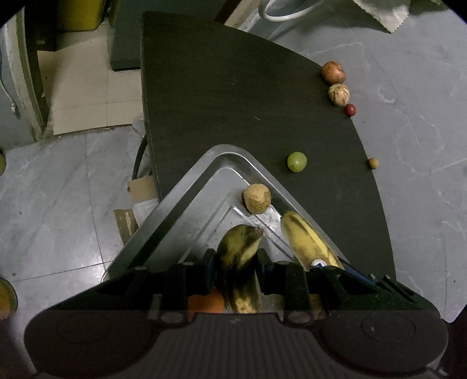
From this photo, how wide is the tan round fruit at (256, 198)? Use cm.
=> 2.8 centimeters
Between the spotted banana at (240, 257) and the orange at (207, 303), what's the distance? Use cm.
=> 4.8 centimeters
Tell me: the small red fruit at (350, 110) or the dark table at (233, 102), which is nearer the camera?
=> the dark table
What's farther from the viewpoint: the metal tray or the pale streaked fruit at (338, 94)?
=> the pale streaked fruit
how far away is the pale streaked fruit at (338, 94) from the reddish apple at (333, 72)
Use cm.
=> 7.7 centimeters
